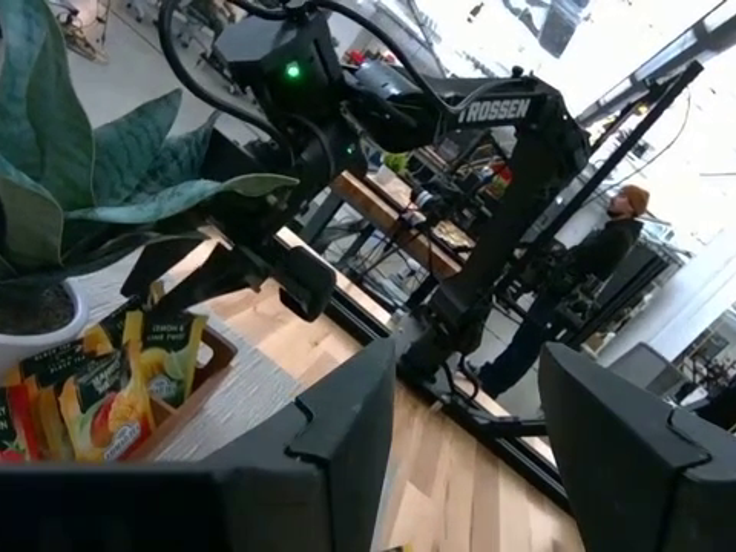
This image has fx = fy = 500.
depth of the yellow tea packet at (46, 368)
about 27.8 centimeters

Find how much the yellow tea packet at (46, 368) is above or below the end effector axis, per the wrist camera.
down 8.6 centimeters

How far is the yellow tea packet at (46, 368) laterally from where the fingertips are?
left 22.9 centimeters

